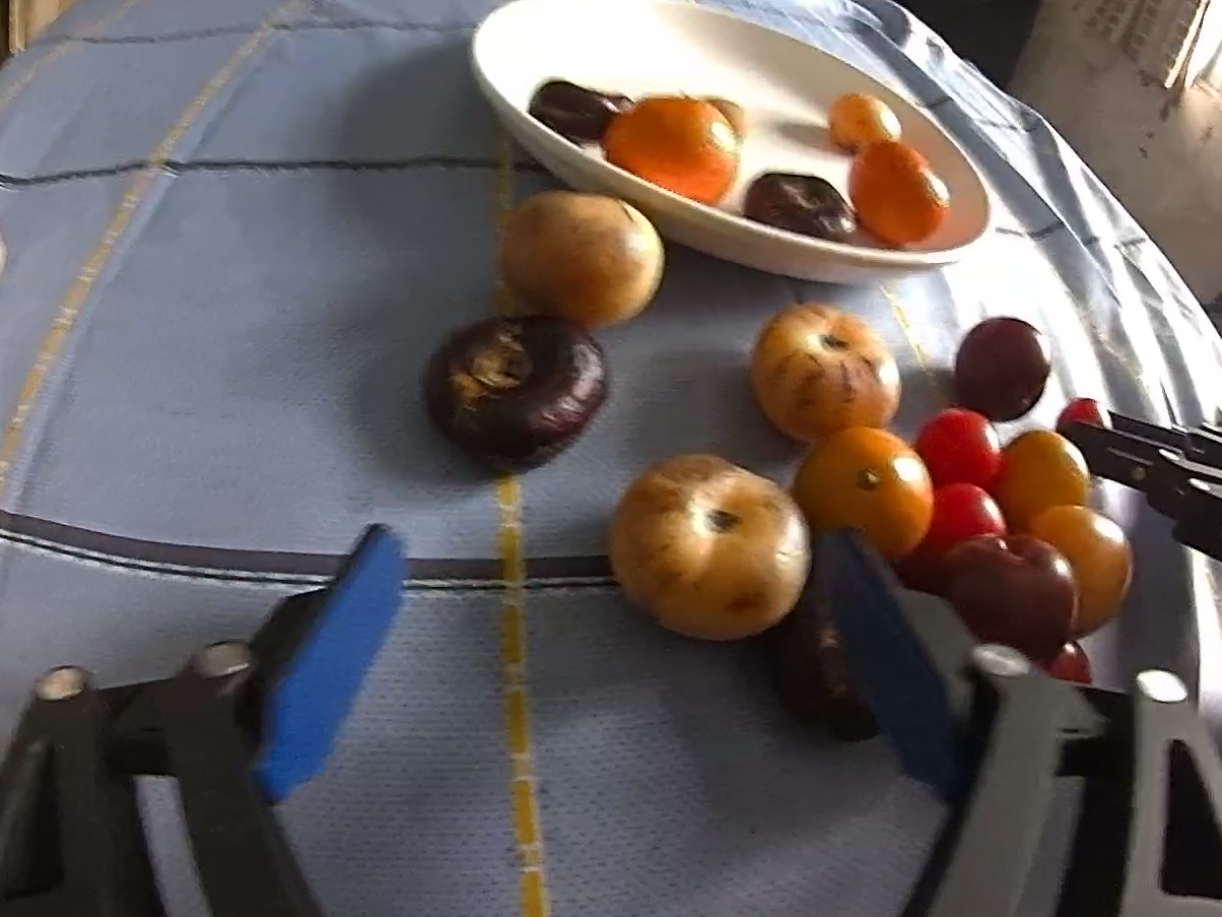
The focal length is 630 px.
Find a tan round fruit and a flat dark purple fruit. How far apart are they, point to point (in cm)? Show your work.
Tan round fruit: pixel (710, 542), depth ≈ 12.6 cm
Flat dark purple fruit: pixel (514, 386), depth ≈ 15.3 cm
Gap across the image ≈ 5.5 cm
Depth gap = 15.3 - 12.6 = 2.7 cm
Distance = √(gap across the image² + depth gap²) = √(5.5² + 2.7²) = 6.1 cm
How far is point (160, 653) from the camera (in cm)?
10.5
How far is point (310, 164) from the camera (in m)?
0.223
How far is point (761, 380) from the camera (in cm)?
17.2
